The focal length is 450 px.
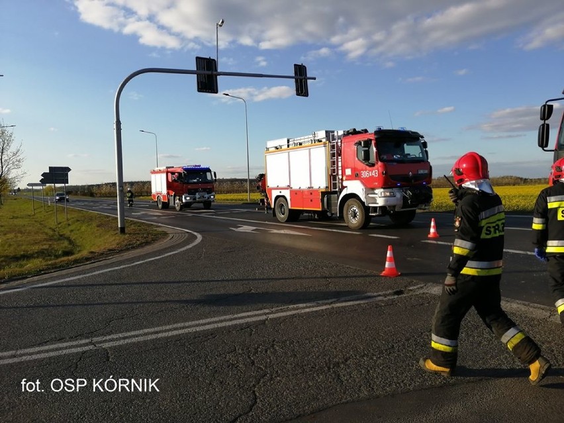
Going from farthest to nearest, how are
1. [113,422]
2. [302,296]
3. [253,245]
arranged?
[253,245]
[302,296]
[113,422]

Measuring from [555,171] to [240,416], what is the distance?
3.49 meters

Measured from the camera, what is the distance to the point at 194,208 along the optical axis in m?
31.9

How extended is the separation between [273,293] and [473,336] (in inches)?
109

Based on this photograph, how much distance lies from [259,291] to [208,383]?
9.55ft

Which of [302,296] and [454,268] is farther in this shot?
[302,296]

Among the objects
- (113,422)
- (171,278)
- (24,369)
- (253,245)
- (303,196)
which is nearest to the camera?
(113,422)

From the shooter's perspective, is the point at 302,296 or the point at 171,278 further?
the point at 171,278

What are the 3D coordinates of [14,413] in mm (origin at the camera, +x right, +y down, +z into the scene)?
(-1866, 1411, 3135)

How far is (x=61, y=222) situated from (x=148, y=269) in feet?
74.1

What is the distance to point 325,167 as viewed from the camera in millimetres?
15297

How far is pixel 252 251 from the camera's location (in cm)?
1012

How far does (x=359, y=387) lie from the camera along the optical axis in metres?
3.41

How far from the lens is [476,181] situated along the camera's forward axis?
3.50m

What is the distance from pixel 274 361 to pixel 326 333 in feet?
2.79

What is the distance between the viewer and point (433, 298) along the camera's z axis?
584 centimetres

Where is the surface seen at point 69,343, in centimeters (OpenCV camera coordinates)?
(-214, 133, 452)

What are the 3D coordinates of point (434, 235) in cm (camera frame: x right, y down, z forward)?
(399, 62, 1172)

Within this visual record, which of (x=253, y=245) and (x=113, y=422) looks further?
(x=253, y=245)

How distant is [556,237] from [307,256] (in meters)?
5.70

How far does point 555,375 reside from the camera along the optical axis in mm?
3504

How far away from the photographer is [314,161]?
15836 millimetres

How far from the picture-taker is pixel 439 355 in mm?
3561
